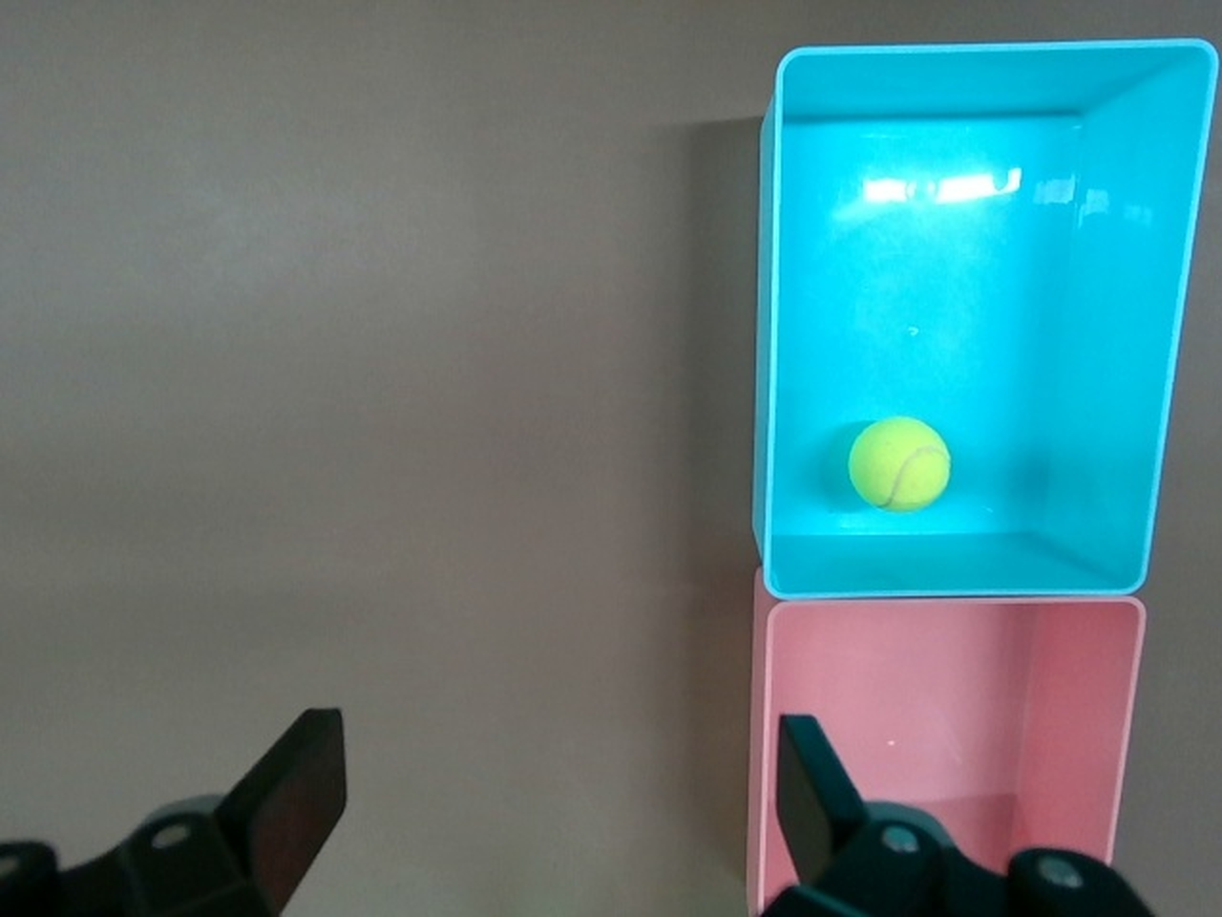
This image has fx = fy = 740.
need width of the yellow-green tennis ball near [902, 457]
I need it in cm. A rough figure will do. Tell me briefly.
Somewhere near 7 centimeters.
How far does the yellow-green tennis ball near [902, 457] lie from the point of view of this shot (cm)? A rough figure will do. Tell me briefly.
Looks like 49 centimeters.
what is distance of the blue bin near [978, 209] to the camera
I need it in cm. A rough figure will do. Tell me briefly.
Depth: 51 centimeters.
